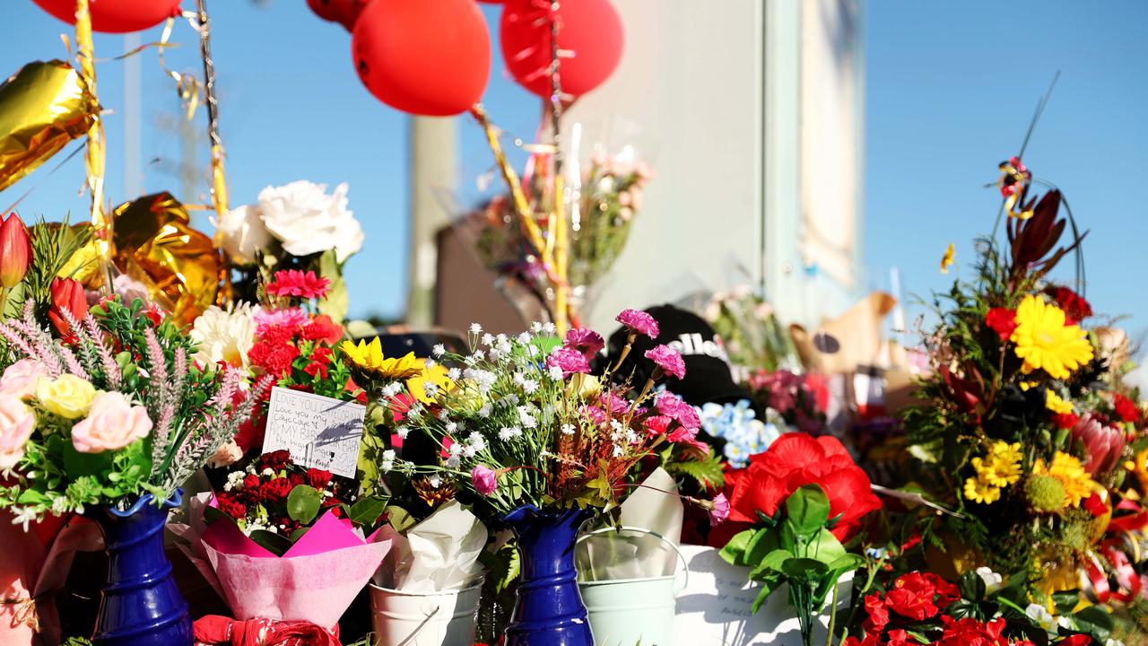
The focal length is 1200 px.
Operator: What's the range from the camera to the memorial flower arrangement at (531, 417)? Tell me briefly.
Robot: 3.4 ft from the camera.
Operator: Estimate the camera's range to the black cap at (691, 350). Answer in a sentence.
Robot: The camera is 5.0 ft from the black cap at (691, 350).
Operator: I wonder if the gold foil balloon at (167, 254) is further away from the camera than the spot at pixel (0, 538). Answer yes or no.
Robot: yes
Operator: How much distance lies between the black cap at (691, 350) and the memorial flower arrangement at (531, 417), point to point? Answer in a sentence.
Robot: It's about 1.7 ft.
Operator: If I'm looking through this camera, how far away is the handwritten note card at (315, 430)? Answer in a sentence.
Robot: I'd say 3.8 ft.
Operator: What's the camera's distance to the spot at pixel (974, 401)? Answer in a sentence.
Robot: It's roughly 4.6 ft from the lens.
